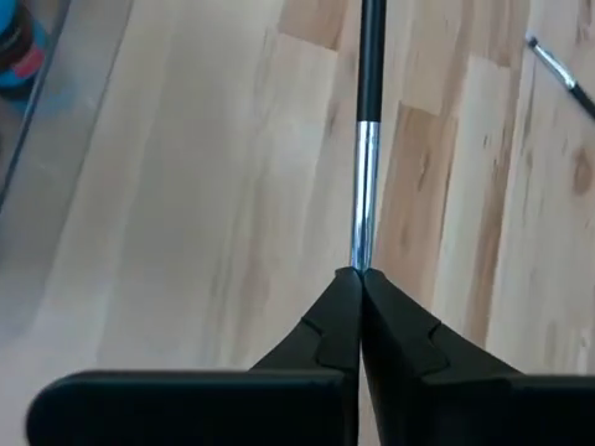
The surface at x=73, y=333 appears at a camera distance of 0.199 m.
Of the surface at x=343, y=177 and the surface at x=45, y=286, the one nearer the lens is the surface at x=45, y=286.
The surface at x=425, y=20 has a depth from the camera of 0.255 m.
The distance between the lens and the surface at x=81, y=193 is 0.204 m.
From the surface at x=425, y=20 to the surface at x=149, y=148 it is 0.189 m.
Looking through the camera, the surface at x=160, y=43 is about 0.217 m away.
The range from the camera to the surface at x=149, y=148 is 0.212 m.
